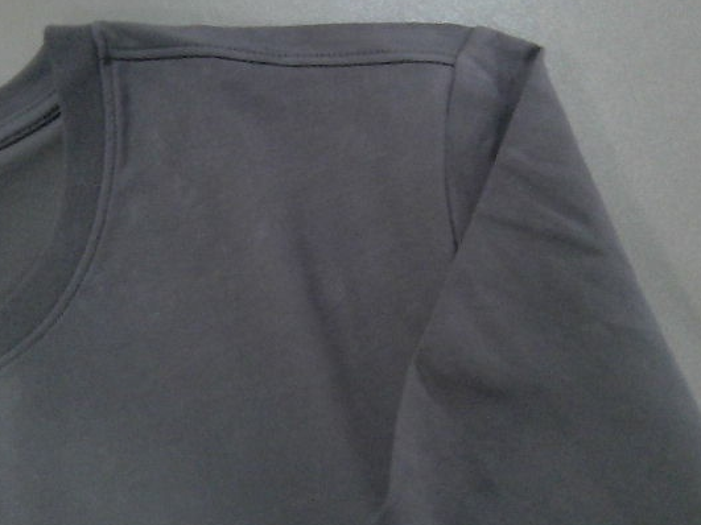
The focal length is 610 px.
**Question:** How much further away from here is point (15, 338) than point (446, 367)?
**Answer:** Something like 1.2 inches.

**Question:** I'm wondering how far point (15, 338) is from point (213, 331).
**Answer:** About 3.0 inches, straight-line.

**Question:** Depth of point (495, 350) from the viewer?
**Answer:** It's roughly 7.4 inches from the lens.

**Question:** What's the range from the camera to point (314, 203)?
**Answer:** Close to 8.2 inches.

